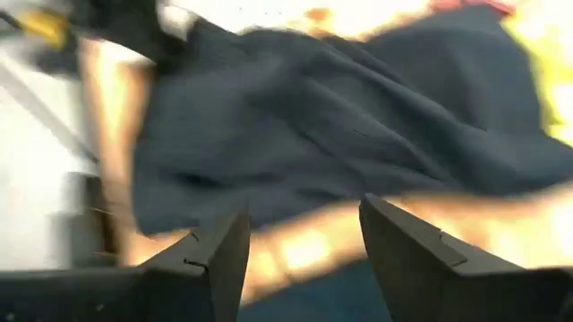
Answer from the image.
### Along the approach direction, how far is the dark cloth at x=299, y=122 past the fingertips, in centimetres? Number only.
21.1

